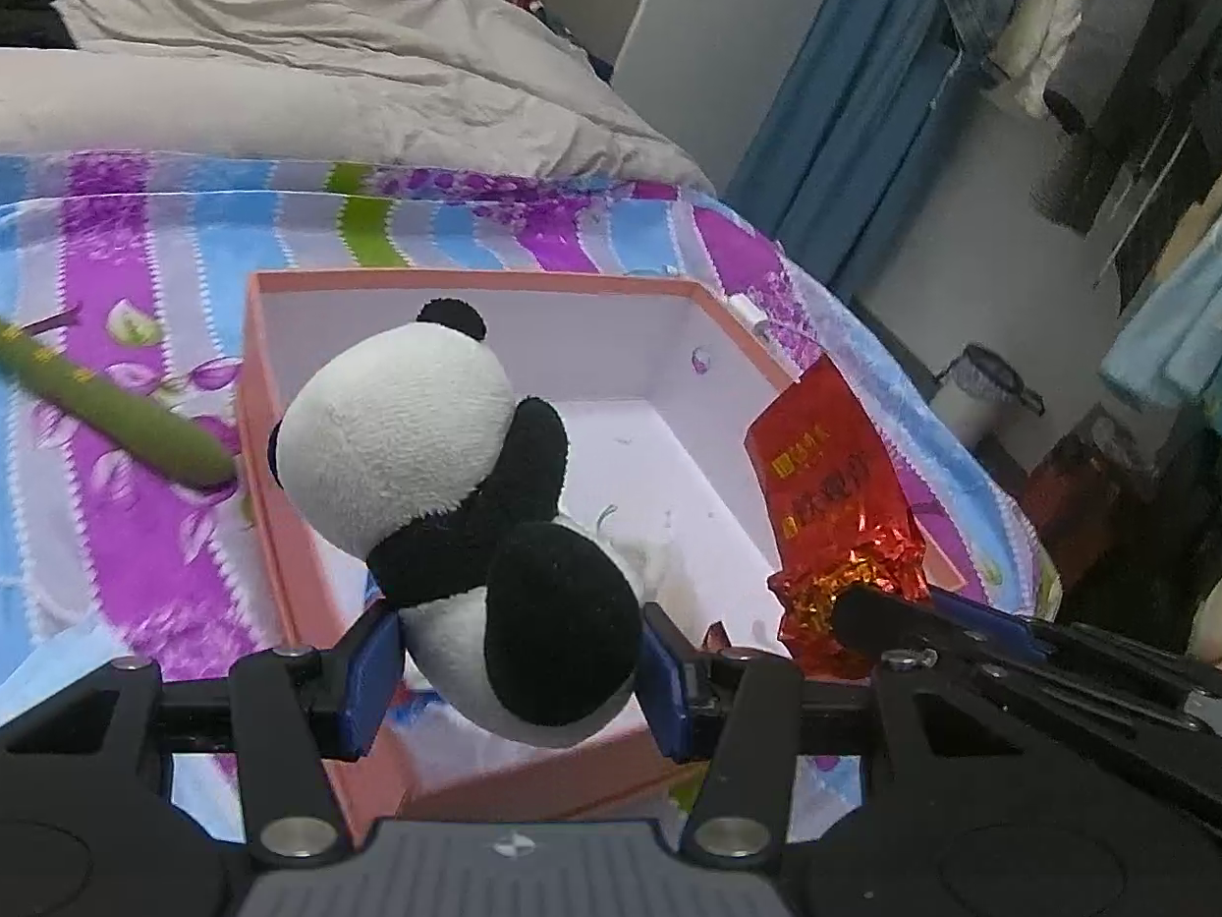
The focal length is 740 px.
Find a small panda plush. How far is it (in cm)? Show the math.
Position in the image: (408, 453)
Edge pixels: (390, 603), (565, 468)
Span in the image = sqrt((565 - 390)^2 + (603 - 468)^2) = 221 px
Actual span ≈ 4.6 cm
Distance = focal length * actual span / span in the image = 740 * 4.6 / 221 = 15.4 cm
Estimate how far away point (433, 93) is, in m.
0.829
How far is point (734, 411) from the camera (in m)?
0.530
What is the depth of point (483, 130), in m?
0.845
